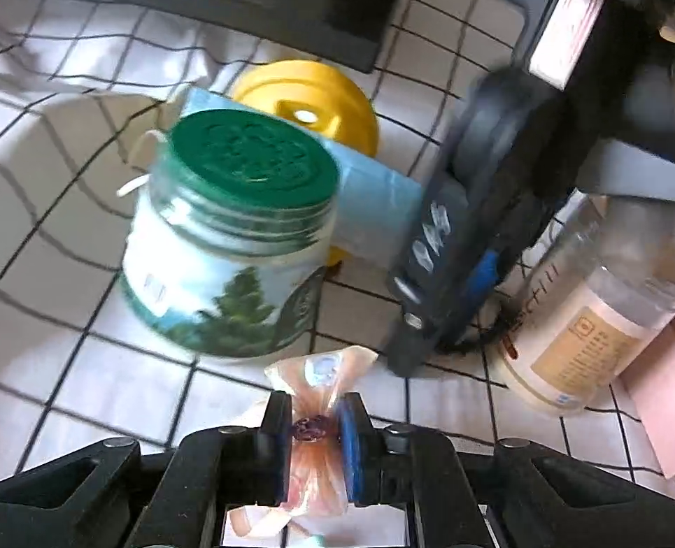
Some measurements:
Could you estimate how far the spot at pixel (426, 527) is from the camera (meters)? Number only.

0.07

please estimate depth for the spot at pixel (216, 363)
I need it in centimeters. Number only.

20

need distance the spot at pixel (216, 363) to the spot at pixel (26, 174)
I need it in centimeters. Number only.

12

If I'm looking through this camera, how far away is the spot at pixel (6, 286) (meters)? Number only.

0.18

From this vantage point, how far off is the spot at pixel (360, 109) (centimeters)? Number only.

27

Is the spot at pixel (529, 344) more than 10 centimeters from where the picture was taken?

yes

